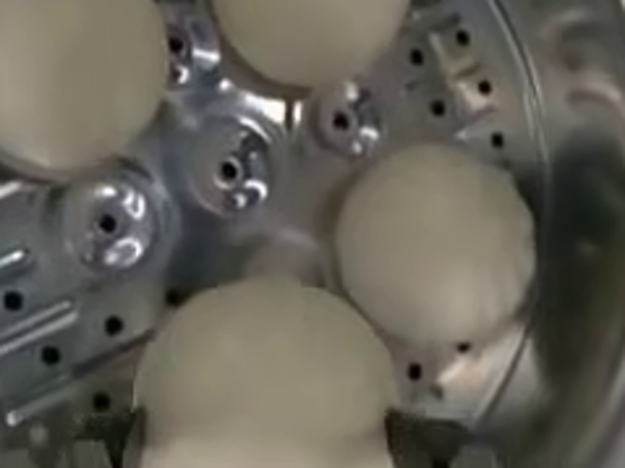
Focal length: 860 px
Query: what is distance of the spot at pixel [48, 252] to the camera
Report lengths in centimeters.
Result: The spot at pixel [48, 252] sits about 29.4 cm away.
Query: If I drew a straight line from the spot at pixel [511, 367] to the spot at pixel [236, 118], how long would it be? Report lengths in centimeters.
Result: It comes to 14.5 cm.
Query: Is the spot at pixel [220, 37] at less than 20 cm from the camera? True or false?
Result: False.
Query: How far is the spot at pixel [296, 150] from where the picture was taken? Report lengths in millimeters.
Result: I'd say 333 mm.
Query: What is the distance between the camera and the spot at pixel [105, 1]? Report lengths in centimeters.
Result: About 27.5 cm.
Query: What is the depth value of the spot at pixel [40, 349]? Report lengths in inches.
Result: Maybe 11.4 in.
